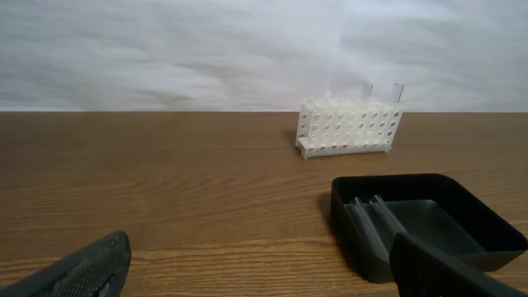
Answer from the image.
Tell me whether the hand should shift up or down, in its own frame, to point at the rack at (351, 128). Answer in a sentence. In gripper coordinates, the vertical direction toward the rack at (351, 128) is down.
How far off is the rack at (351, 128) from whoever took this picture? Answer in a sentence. The distance between the lens and the rack is 47.1 cm.
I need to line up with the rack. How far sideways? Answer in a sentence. The left/right displacement of the rack relative to the tool tip is 15.2 cm to the right.
